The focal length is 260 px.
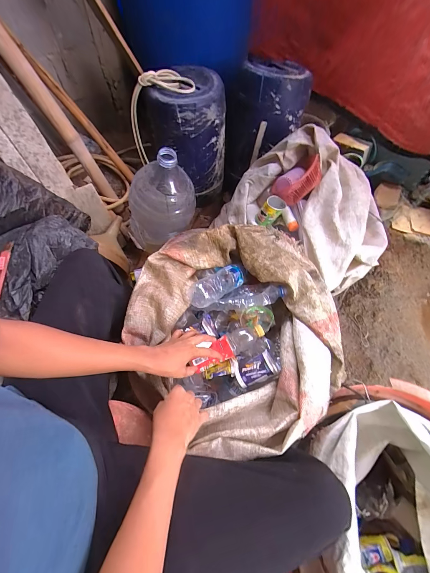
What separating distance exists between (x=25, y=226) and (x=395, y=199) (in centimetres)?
157.0

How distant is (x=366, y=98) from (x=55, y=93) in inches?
56.77

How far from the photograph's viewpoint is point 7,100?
2.656 feet

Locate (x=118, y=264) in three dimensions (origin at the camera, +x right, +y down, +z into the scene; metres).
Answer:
(-0.353, -0.081, 0.964)

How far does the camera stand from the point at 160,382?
1.690 feet

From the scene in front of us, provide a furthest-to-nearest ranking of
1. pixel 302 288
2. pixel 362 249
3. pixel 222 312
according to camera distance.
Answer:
pixel 362 249, pixel 222 312, pixel 302 288

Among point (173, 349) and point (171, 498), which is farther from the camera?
point (173, 349)

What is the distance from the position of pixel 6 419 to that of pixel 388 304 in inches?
47.90

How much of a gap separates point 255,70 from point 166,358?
113.0 cm

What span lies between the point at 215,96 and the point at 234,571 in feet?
4.18

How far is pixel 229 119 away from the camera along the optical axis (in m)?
1.08

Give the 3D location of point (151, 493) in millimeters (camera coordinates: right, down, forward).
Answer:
(-81, 265, 338)

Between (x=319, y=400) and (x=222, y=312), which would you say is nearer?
(x=319, y=400)

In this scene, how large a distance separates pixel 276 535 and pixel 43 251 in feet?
2.63

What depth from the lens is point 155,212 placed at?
920 mm

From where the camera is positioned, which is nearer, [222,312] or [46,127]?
[222,312]

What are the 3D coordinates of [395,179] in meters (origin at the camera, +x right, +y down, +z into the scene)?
(0.919, -0.543, 1.345)

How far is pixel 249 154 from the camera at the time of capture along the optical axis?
1220mm

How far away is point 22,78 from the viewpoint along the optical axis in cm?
85.9

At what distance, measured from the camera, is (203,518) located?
0.40 metres

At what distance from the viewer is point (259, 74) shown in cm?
99.8

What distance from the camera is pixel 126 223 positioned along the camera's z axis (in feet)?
4.11

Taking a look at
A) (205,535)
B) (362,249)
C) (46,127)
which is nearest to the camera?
(205,535)
